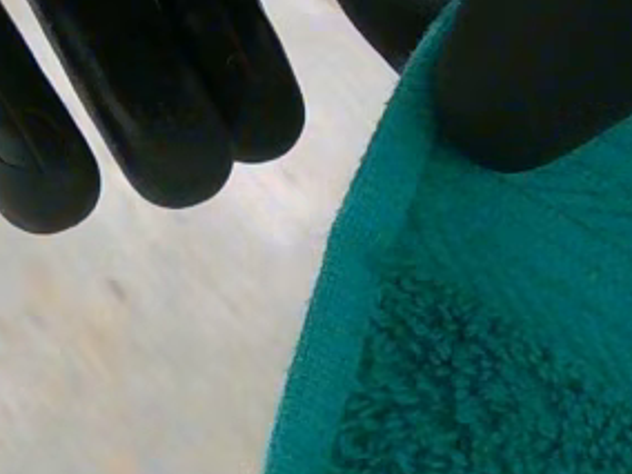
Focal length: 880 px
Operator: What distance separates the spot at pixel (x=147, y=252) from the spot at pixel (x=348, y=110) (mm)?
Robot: 171
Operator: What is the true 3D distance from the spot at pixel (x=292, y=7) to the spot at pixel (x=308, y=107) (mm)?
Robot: 91
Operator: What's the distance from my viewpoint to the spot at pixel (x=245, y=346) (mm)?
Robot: 561
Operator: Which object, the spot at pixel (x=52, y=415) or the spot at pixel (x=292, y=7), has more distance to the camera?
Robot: spot at pixel (x=292, y=7)
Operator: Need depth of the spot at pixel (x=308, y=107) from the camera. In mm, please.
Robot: 622
